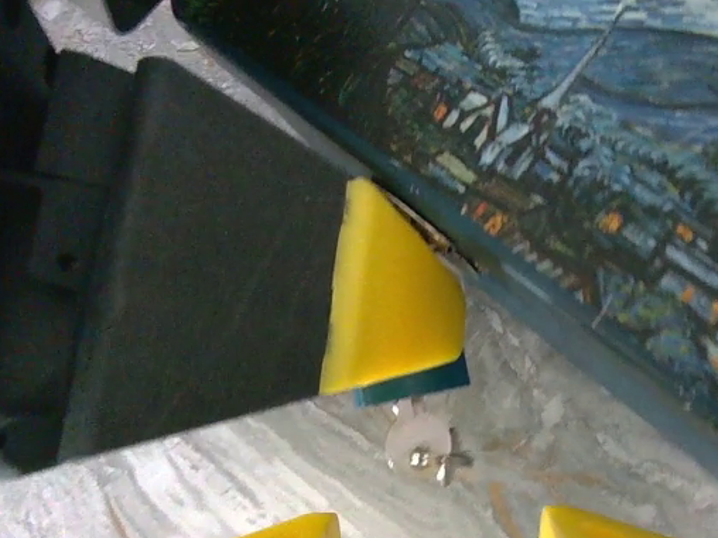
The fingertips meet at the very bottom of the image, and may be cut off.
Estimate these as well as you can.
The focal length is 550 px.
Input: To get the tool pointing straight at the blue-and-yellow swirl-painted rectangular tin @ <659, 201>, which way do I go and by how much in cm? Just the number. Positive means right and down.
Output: [+3.4, -5.3]
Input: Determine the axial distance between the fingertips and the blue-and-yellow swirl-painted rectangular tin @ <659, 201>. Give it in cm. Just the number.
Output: 1.6
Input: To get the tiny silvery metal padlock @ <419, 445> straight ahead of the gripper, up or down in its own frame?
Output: down
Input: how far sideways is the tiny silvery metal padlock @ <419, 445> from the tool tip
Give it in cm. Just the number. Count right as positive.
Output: -0.5
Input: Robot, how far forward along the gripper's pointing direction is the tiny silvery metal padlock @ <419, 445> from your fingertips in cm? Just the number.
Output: 6.6
